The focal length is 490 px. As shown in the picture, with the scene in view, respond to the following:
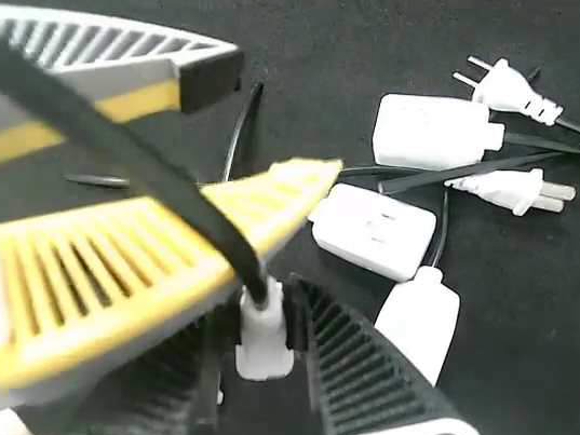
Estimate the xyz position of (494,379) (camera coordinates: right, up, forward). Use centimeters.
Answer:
(8.6, -6.8, 20.5)

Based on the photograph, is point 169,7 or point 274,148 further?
point 169,7

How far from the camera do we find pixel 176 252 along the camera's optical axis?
82 mm

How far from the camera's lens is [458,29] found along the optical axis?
269 millimetres

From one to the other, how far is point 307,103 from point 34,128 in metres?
0.187

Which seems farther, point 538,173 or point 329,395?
point 538,173

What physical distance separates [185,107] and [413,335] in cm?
13.1

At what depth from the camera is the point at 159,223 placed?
0.085 metres

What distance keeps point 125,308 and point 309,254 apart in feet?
0.540

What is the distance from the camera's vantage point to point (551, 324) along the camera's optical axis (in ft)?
0.687

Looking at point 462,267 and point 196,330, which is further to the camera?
point 462,267

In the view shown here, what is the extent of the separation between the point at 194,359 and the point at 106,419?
0.020 meters

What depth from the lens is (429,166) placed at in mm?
232

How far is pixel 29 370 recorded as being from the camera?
6.5 cm

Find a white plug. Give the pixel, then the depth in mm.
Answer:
(262, 347), 122 mm

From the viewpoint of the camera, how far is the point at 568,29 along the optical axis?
26.0 cm

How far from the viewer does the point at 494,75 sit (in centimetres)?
23.9

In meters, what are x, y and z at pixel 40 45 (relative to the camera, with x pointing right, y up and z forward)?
(-0.049, 0.034, 0.099)
